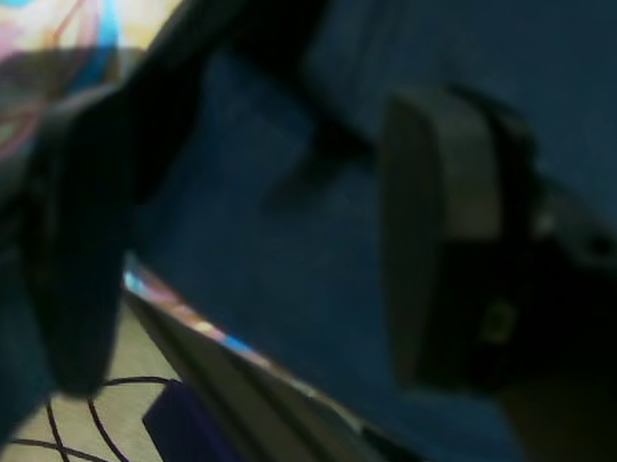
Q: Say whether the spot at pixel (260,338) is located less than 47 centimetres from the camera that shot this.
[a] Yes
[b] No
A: [a] Yes
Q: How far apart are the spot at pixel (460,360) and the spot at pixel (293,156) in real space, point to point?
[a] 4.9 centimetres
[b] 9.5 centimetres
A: [b] 9.5 centimetres
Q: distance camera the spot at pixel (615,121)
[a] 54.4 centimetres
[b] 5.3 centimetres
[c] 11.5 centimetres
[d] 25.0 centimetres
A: [d] 25.0 centimetres
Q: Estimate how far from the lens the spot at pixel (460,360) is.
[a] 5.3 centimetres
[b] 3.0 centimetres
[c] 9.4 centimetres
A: [c] 9.4 centimetres
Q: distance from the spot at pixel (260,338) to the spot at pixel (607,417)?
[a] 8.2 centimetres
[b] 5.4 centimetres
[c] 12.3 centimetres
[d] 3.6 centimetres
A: [c] 12.3 centimetres
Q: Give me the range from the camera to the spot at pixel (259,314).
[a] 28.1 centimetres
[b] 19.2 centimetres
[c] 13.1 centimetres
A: [b] 19.2 centimetres
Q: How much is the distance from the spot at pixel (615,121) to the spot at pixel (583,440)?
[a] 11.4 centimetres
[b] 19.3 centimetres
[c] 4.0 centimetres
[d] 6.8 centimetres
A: [b] 19.3 centimetres
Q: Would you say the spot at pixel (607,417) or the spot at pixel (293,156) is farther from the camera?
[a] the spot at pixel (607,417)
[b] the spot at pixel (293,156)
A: [b] the spot at pixel (293,156)
